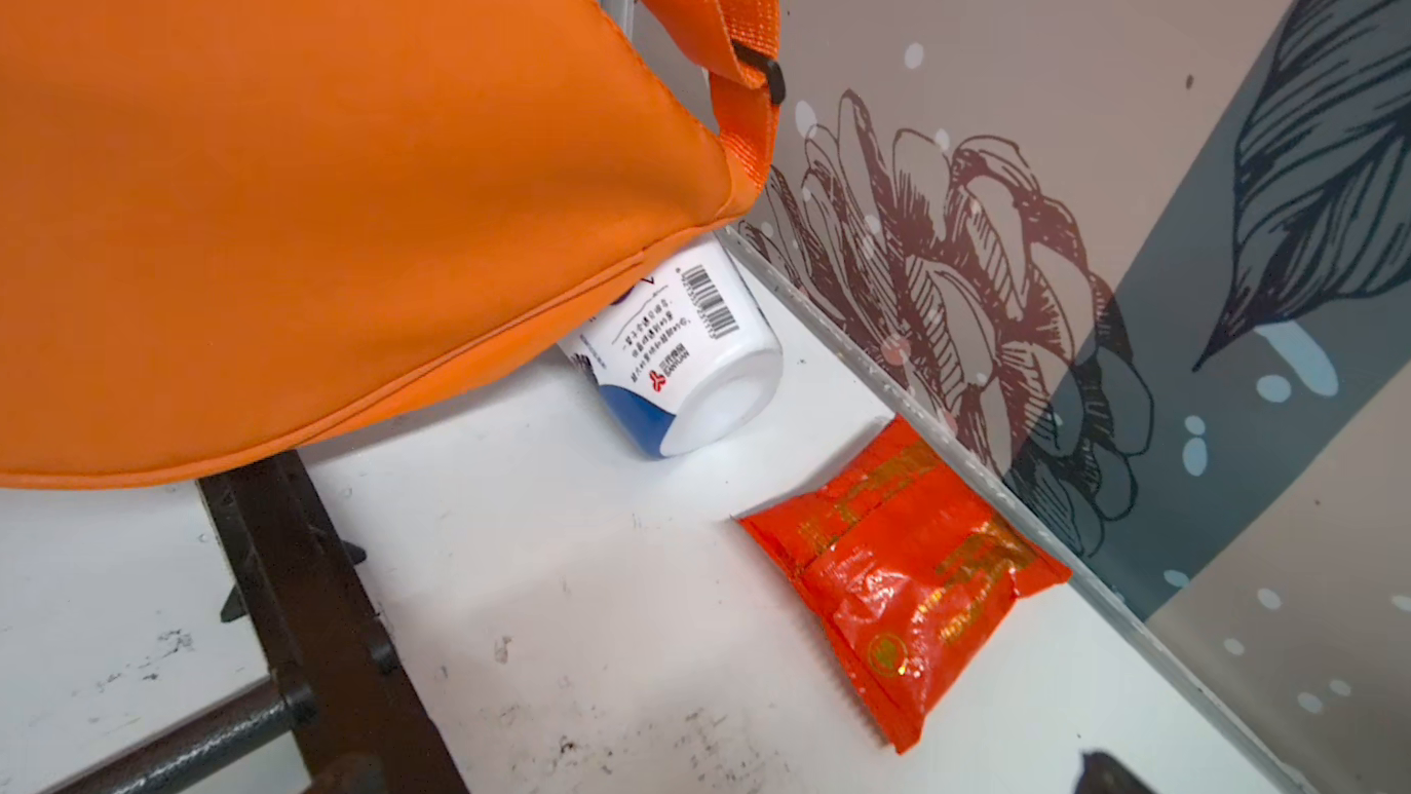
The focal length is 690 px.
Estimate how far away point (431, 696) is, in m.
0.194
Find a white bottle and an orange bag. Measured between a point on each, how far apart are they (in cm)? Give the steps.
White bottle: at (679, 353), depth ≈ 23.6 cm
Orange bag: at (213, 139), depth ≈ 12.8 cm
Difference across the image ≈ 8.5 cm
Depth difference = 23.6 − 12.8 = 10.8 cm
Total distance = √(difference across the image² + depth difference²) = √(8.5² + 10.8²) = 13.7 cm
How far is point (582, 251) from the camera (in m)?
0.200
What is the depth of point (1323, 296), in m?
0.223
